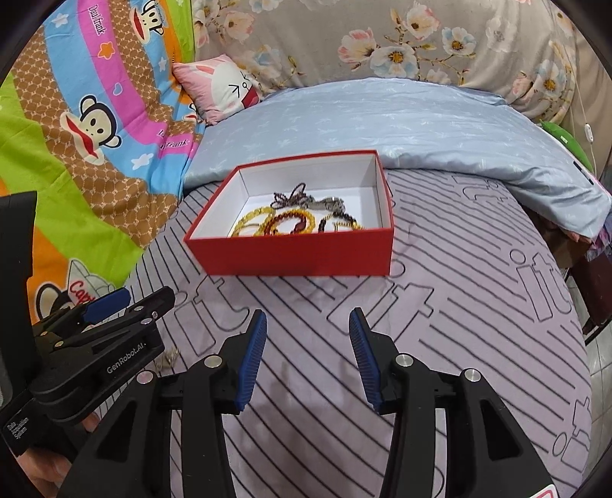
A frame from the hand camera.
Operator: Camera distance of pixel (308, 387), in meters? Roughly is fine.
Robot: Roughly 0.18 meters
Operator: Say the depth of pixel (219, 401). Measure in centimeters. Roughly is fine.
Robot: Roughly 6 centimeters
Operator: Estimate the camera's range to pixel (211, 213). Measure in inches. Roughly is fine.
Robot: Roughly 12 inches
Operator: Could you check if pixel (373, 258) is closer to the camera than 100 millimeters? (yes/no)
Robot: No
